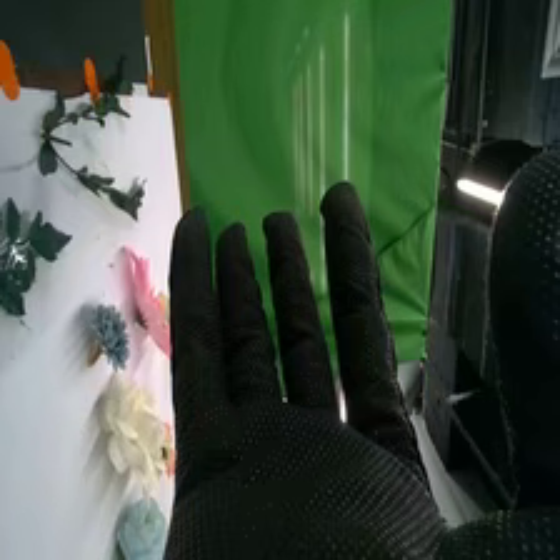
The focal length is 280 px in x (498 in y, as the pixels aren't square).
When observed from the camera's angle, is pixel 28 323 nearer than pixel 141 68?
Yes

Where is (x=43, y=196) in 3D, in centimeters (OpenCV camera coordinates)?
(-16.0, -3.1, 18.8)

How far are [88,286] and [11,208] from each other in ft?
0.23

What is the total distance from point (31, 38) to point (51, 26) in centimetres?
2.3

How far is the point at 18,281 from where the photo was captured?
167 mm

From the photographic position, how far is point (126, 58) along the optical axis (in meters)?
0.30

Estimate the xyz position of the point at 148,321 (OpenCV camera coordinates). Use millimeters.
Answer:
(-152, 28, 319)

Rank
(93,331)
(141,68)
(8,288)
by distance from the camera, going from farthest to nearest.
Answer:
(141,68) > (93,331) > (8,288)

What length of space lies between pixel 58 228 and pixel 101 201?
0.05m

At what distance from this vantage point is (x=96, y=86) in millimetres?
249

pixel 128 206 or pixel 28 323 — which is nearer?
pixel 28 323

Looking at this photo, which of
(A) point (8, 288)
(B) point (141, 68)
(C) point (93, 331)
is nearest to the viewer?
(A) point (8, 288)

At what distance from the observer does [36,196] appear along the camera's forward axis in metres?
0.18

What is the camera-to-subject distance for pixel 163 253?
1.254 feet

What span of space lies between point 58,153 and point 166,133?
223mm

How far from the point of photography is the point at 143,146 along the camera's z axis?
338mm

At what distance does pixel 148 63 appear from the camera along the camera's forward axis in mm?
363

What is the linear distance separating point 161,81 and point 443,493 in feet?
11.15

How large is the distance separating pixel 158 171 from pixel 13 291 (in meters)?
0.23

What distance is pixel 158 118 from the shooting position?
1.269 feet

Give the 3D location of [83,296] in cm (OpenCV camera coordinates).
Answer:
(-15.8, 0.8, 22.2)

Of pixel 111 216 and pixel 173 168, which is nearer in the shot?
pixel 111 216

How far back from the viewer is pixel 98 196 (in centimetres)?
24.5
